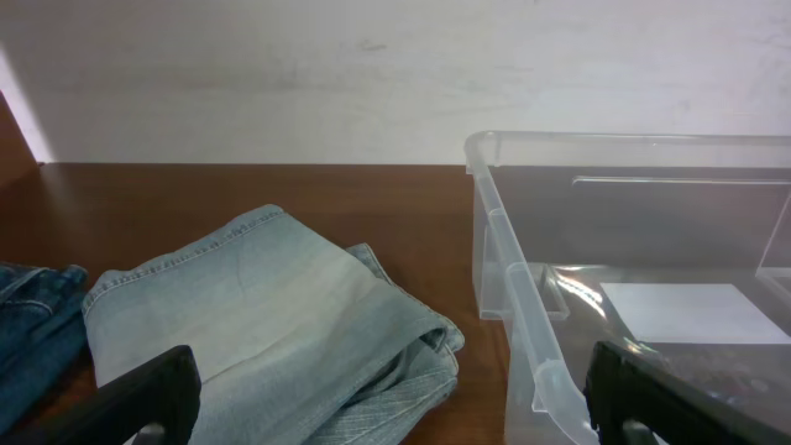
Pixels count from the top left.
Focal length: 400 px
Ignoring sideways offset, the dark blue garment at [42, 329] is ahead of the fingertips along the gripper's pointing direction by 14.6 cm.
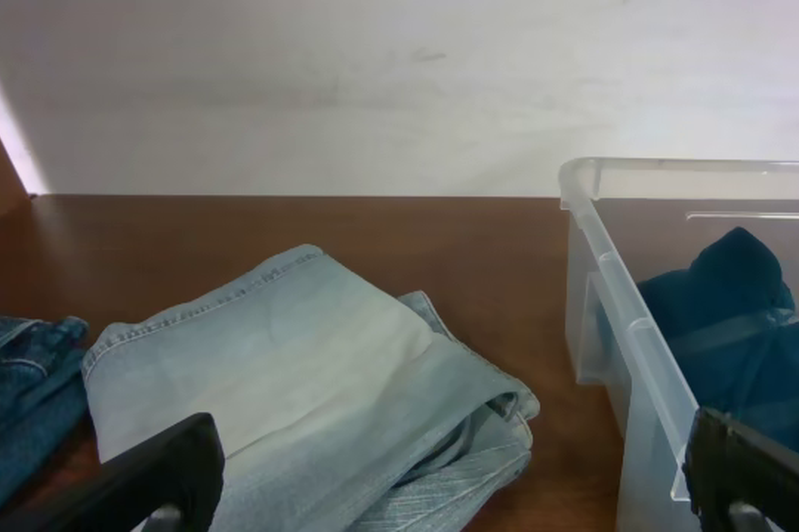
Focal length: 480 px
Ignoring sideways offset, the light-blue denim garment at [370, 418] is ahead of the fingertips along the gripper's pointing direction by 13.0 cm.
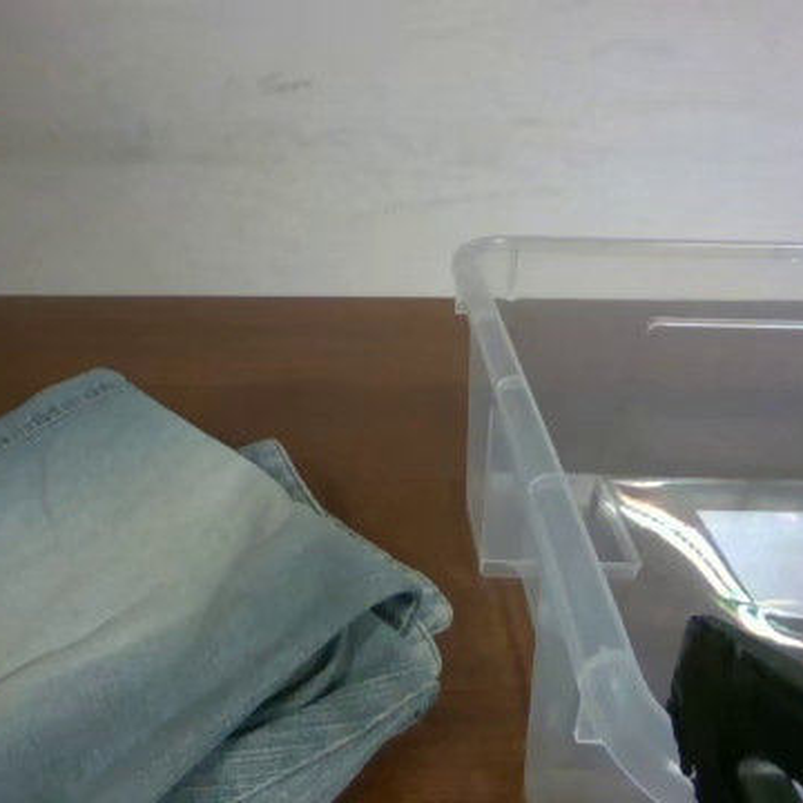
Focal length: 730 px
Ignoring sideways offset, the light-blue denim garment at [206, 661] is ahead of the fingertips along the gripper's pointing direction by 11.1 cm.
